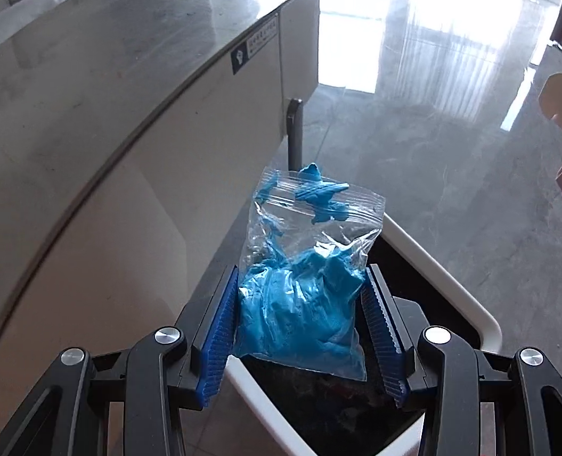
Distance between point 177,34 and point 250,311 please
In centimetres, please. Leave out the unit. 33.6
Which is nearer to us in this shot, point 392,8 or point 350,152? point 350,152
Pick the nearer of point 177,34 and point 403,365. point 403,365
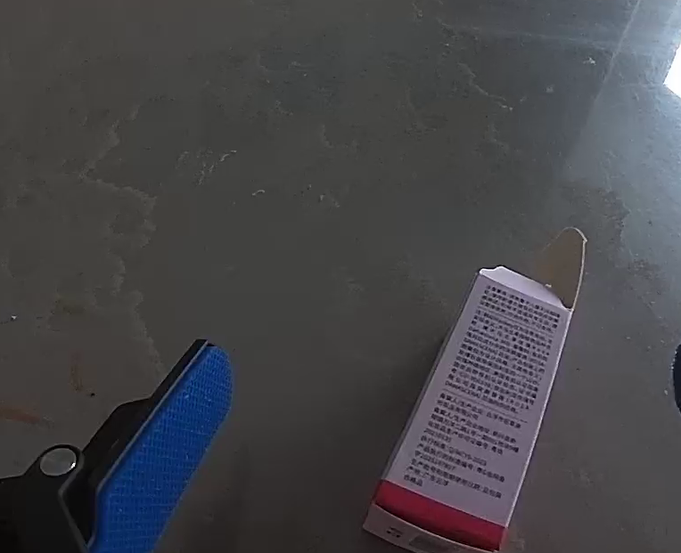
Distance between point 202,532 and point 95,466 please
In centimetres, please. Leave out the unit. 5.8
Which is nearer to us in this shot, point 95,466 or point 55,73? point 95,466
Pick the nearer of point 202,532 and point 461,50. point 202,532
